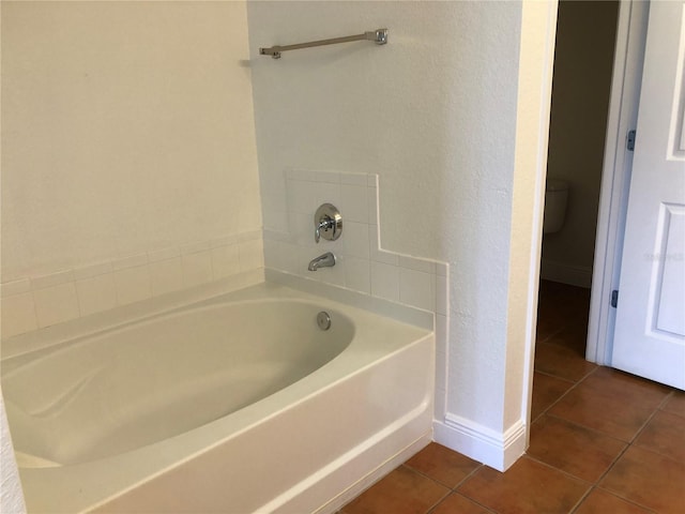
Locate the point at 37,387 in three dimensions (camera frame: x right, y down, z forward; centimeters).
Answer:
(-98, 42, 181)

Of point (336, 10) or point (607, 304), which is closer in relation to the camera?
point (336, 10)

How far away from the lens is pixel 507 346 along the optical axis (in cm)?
180

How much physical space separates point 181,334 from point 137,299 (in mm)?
215

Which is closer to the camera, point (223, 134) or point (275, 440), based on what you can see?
point (275, 440)

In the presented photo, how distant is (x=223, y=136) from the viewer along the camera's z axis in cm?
231

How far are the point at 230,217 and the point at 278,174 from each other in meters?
0.28

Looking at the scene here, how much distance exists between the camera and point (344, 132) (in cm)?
208

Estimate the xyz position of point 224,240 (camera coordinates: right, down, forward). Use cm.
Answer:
(-50, -7, 238)

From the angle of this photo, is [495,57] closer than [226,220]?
Yes

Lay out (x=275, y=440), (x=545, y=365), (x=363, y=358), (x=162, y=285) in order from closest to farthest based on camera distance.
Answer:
(x=275, y=440), (x=363, y=358), (x=162, y=285), (x=545, y=365)

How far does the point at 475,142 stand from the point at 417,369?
0.79 meters

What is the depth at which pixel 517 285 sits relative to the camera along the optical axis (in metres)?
1.77

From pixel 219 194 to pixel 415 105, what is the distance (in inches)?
36.7

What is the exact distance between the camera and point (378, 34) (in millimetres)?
1842

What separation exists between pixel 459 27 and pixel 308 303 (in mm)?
1168

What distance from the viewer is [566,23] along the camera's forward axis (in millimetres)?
3414

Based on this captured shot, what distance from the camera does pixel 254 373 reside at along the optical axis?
7.55 feet

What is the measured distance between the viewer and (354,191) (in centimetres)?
208

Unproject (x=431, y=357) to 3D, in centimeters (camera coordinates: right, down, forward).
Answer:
(31, 35, 198)

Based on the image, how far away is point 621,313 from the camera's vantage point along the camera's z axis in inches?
95.9

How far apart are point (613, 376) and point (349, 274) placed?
4.21ft

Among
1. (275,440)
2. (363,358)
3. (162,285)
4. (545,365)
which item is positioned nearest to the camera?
(275,440)
